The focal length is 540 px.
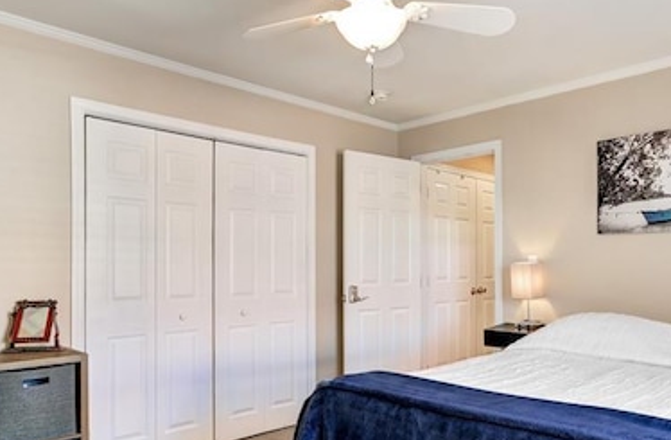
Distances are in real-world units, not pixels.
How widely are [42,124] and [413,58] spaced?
2096 mm

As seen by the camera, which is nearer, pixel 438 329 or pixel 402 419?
pixel 402 419

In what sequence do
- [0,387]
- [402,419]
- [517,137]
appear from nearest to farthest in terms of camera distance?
[402,419]
[0,387]
[517,137]

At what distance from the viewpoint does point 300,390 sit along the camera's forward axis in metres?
4.01

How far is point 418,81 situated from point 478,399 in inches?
101

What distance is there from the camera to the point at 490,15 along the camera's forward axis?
2038 millimetres

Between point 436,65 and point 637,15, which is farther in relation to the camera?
point 436,65

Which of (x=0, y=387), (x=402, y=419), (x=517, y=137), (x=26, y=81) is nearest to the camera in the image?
(x=402, y=419)

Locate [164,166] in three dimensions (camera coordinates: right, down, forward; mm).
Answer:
(-1033, -311, 3517)

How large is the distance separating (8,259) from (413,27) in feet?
7.91

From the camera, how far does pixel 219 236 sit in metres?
3.69

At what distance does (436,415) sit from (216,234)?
236 cm

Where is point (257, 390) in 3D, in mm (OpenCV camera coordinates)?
(-543, 1217, 3791)

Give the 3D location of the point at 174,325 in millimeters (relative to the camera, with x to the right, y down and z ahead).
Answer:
(-992, 677, 3457)

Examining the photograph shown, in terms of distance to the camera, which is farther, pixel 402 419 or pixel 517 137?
pixel 517 137

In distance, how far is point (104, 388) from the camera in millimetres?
3160

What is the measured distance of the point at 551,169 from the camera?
379 cm

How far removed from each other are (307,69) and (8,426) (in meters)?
2.55

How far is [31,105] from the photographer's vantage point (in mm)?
3109

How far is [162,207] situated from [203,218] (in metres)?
0.27

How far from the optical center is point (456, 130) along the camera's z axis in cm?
449

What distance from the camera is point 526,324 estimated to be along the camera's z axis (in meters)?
3.72

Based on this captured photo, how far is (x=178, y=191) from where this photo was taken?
3.55 metres
